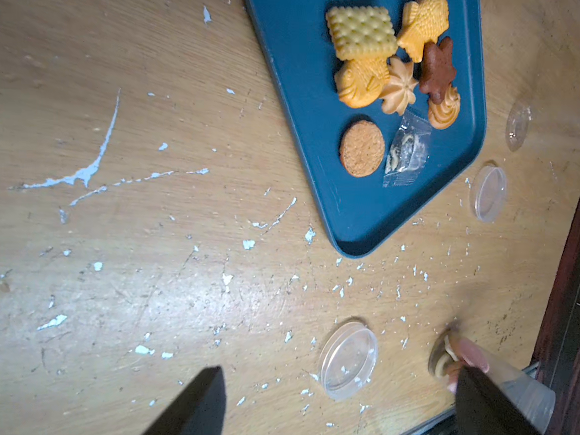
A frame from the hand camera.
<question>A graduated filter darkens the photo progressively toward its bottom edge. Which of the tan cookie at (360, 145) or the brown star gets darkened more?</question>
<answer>the tan cookie</answer>
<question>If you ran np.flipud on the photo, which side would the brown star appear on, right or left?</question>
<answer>right</answer>
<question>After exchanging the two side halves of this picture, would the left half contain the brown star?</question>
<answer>yes</answer>
